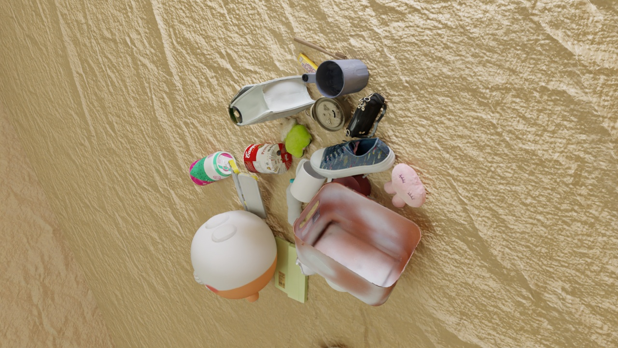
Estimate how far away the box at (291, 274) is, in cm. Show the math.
Edge pixels: (276, 237), (304, 302)
True span ≈ 22.3 cm
Span in pixels = √((304 - 276)² + (302 - 237)²) = 71 px
Focal length ≈ 440 px
Distance = focal length · true span / span in pixels = 440 · 22.3 / 71 = 138.2 cm
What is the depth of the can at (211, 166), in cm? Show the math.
Edge pixels: (189, 176), (235, 159)
True span ≈ 16.0 cm
Span in pixels = √((235 - 189)² + (176 - 159)²) = 49 px
Distance = focal length · true span / span in pixels = 440 · 16.0 / 49 = 143.7 cm
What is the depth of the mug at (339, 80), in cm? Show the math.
Edge pixels: (302, 81), (365, 65)
True span ≈ 15.3 cm
Span in pixels = √((365 - 302)² + (81 - 65)²) = 65 px
Distance = focal length · true span / span in pixels = 440 · 15.3 / 65 = 103.6 cm
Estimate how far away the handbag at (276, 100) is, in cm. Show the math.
Edge pixels: (228, 110), (308, 91)
True span ≈ 21.0 cm
Span in pixels = √((308 - 228)² + (110 - 91)²) = 82 px
Distance = focal length · true span / span in pixels = 440 · 21.0 / 82 = 112.7 cm
